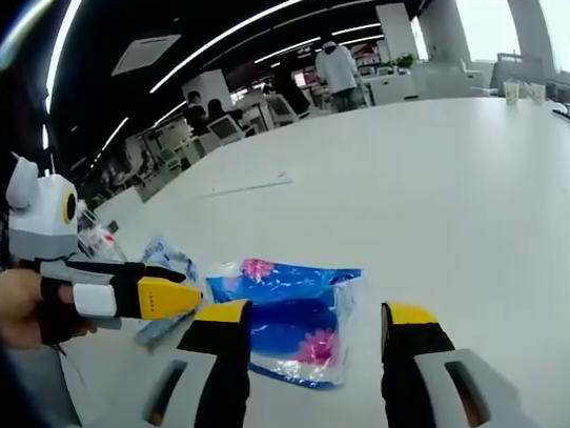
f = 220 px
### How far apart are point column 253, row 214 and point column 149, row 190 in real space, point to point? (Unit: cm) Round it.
537

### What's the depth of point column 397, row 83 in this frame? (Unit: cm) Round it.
218

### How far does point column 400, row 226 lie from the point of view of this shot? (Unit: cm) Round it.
21

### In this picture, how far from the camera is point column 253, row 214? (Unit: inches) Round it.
14

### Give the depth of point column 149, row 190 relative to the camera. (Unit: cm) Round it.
462

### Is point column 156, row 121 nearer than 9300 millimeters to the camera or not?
yes

